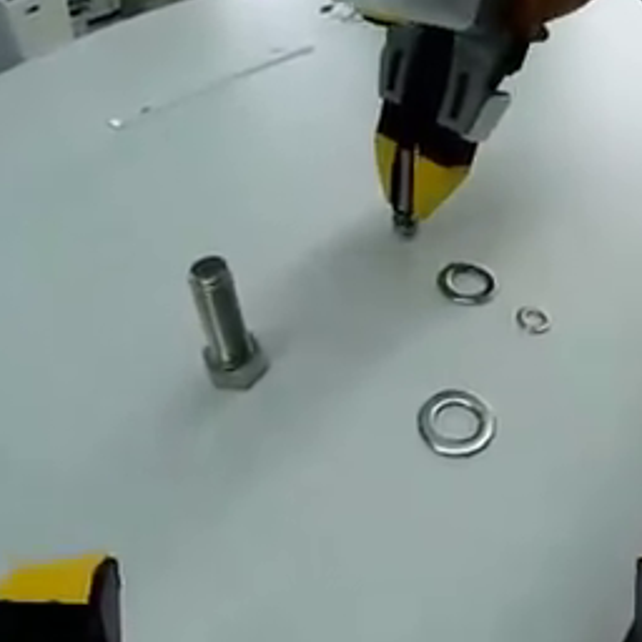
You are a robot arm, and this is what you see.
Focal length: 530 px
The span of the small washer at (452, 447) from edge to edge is 0.036 metres.
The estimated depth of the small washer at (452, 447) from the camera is 0.236 metres.
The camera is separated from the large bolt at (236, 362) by 0.255 metres.
